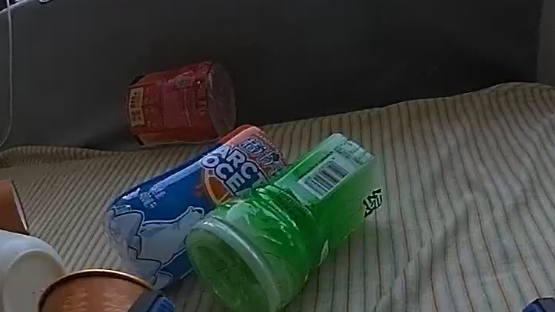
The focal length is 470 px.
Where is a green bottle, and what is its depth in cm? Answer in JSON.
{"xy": [262, 242], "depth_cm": 22.9}
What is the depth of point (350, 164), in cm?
28.6
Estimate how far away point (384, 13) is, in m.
0.46
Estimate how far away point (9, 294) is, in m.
0.22
